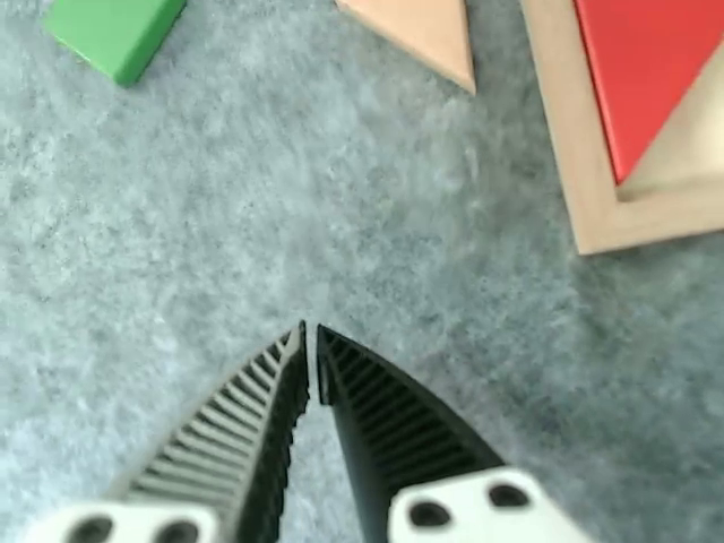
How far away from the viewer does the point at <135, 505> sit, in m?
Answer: 0.072
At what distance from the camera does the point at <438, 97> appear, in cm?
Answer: 14.3
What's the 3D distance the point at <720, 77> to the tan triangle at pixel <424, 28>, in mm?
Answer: 71
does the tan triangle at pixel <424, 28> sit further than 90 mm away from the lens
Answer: Yes
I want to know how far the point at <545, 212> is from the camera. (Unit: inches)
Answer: 5.4
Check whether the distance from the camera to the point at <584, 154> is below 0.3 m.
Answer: Yes
